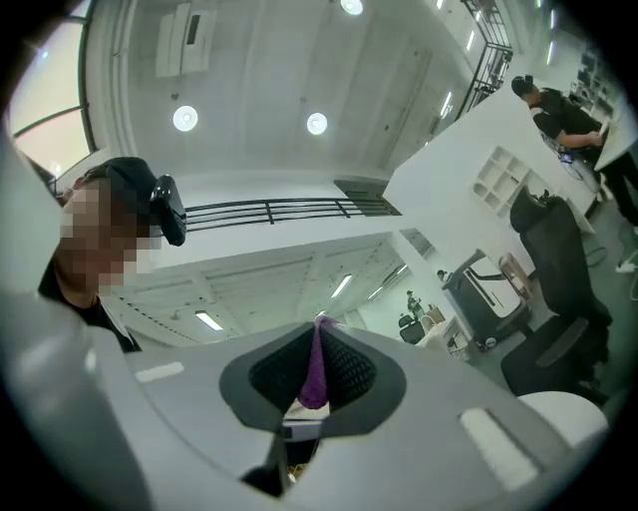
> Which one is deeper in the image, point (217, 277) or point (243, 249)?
point (217, 277)
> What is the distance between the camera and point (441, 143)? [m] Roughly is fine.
2.1
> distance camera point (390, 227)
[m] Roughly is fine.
2.9
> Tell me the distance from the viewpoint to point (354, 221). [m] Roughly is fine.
2.7
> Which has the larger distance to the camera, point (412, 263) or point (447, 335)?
point (412, 263)
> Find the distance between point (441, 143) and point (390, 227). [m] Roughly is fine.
2.1
